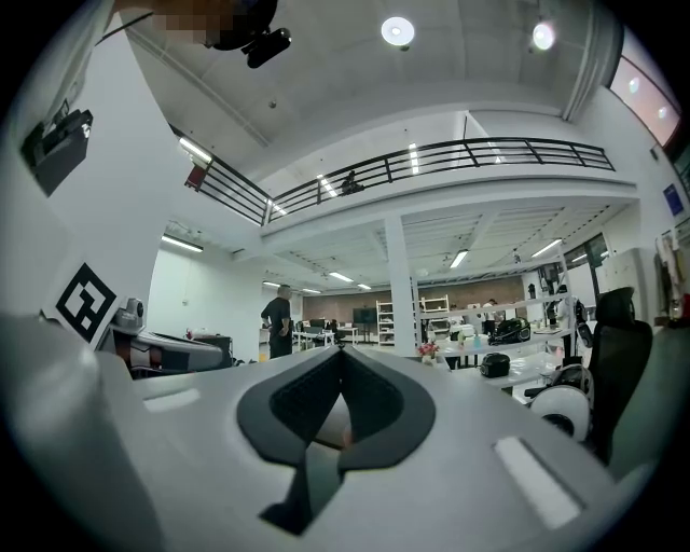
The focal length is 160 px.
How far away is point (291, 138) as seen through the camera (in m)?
3.232

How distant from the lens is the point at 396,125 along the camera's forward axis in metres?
3.611

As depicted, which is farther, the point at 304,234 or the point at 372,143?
the point at 372,143

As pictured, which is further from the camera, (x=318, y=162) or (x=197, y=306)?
(x=318, y=162)

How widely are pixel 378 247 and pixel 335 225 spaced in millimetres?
1074

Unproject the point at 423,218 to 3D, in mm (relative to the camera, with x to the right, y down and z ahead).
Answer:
(977, -663, 1870)

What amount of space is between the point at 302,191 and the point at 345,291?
427.4 cm

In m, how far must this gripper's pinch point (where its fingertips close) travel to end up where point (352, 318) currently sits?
6.505

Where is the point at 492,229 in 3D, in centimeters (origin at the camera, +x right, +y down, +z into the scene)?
(283.6, -81.3, 245.2)

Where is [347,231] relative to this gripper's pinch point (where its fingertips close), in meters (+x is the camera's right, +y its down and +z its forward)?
(0.043, -0.609, 2.109)

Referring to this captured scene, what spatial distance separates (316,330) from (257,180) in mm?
4913

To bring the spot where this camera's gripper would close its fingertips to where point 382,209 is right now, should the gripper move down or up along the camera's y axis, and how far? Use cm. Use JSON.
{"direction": "up", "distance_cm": 82.8}

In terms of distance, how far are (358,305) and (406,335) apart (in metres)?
4.999

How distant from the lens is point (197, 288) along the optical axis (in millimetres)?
2615

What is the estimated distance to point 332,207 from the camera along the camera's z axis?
2171mm

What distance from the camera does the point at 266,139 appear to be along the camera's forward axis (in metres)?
3.377

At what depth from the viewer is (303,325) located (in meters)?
5.712

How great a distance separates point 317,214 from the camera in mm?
2264

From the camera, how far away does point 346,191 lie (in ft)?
8.473

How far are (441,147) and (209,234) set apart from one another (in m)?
4.062

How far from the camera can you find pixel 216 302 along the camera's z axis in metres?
2.949

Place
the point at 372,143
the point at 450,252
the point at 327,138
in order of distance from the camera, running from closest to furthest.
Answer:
the point at 327,138 < the point at 450,252 < the point at 372,143

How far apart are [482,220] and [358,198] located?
2.079 meters

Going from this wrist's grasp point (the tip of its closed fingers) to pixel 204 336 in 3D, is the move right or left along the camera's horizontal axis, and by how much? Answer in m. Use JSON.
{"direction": "left", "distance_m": 2.513}

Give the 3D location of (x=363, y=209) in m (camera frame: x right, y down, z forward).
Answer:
(0.247, -0.811, 2.054)

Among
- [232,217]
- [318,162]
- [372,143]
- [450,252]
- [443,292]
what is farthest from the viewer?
[443,292]

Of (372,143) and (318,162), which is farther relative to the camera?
(318,162)
